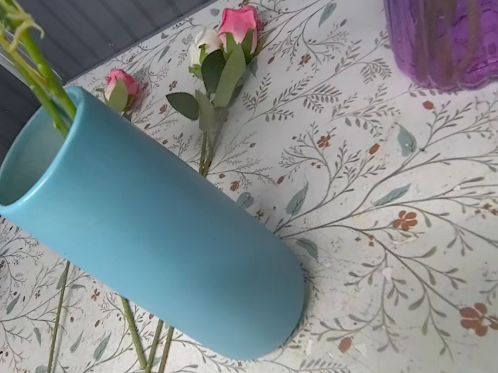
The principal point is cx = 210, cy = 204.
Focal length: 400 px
Please provide the camera-relative position of the pink rose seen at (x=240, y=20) as an (x, y, z) triple in centimeters, using the convention x right, y down, z forward.
=> (5.5, -20.4, 47.0)
Estimate where the blue vase is relative to the camera in 3D, returning x, y, z in centimeters with axes x right, y down, z forward.
=> (-4.3, -0.4, 18.1)
